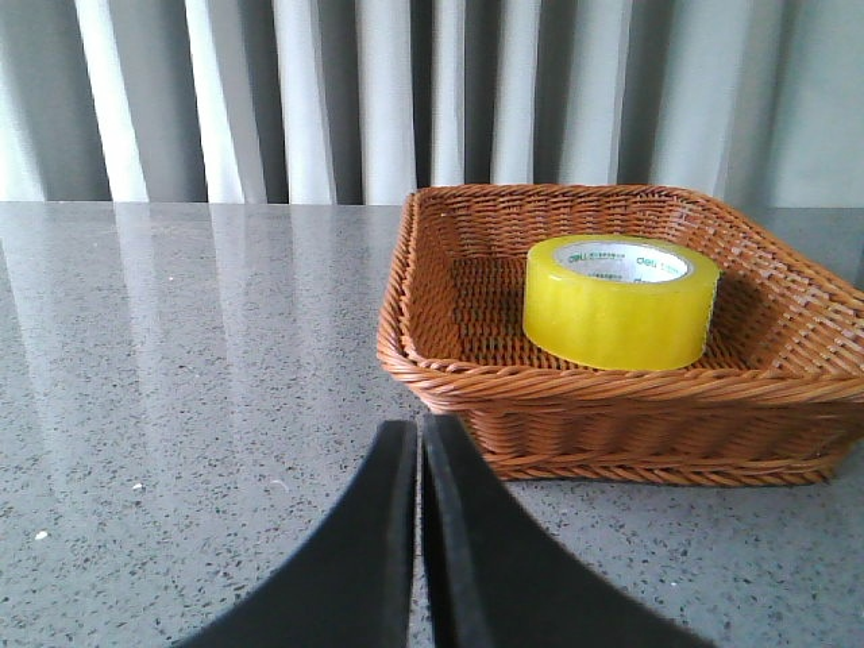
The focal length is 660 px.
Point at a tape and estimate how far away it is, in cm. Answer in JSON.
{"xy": [613, 300], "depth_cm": 35.4}
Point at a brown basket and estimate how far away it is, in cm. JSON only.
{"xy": [766, 411], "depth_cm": 26.2}
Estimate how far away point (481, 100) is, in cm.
74.9
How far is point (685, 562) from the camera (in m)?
0.26
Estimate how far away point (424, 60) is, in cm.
73.8
